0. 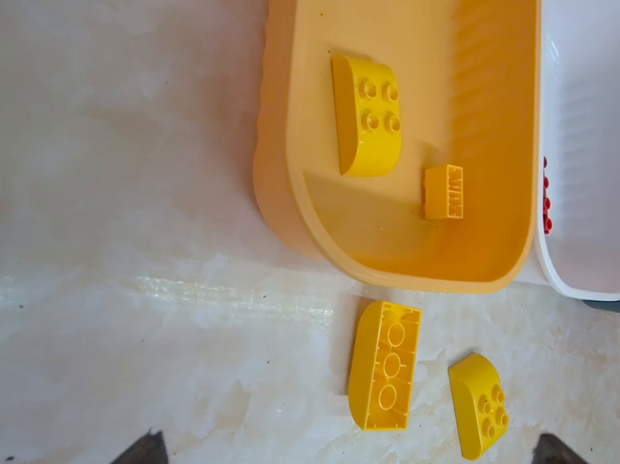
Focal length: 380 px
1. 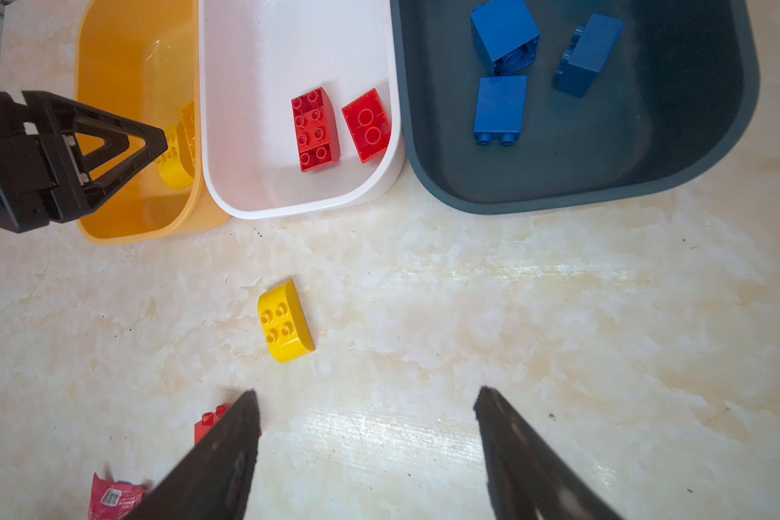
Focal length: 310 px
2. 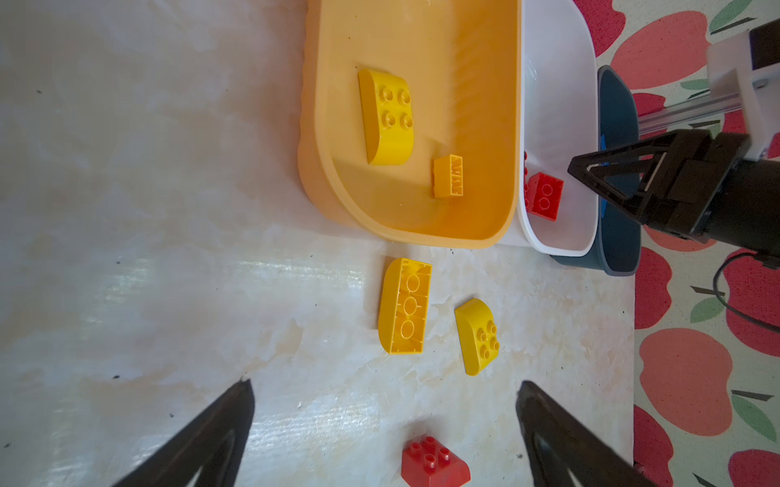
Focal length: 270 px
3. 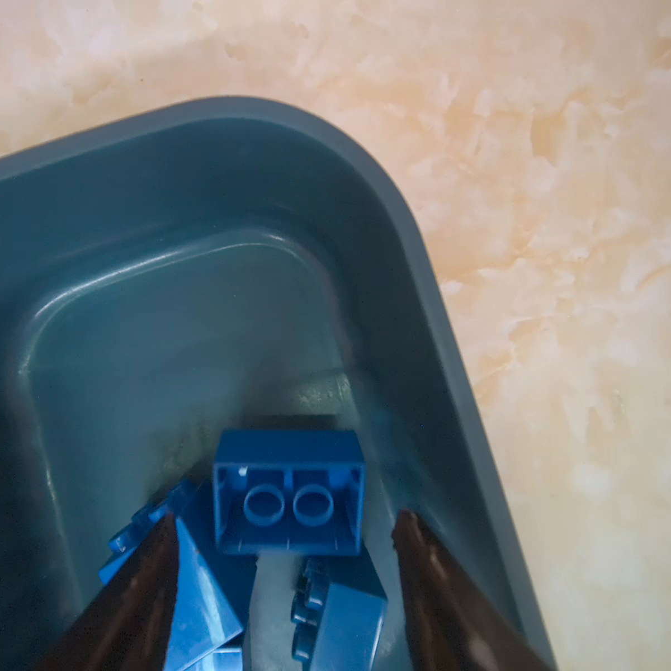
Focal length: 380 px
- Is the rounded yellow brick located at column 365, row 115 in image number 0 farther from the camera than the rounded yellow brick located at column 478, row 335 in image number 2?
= No.
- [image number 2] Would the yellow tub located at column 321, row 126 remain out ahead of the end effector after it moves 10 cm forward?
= No.
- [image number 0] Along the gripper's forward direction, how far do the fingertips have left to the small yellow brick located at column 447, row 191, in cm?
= 16.6
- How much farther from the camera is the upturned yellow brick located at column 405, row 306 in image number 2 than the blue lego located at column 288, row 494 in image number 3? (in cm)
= 8.7
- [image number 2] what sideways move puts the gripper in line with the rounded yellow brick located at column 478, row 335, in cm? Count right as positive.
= +8.9
